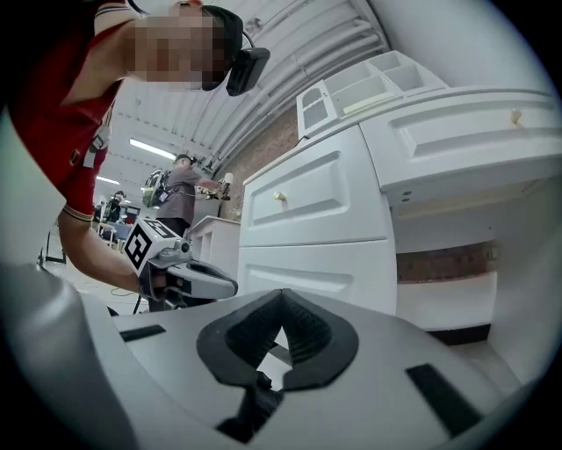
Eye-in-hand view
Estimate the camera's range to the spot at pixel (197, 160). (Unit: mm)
3069 mm
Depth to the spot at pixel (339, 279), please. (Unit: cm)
18.8 cm
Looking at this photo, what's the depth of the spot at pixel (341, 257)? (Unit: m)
0.192 m
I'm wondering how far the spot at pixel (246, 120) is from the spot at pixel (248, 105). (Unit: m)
0.316 m
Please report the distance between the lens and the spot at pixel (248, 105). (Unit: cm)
151.6 cm
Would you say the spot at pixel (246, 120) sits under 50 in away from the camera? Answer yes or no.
No
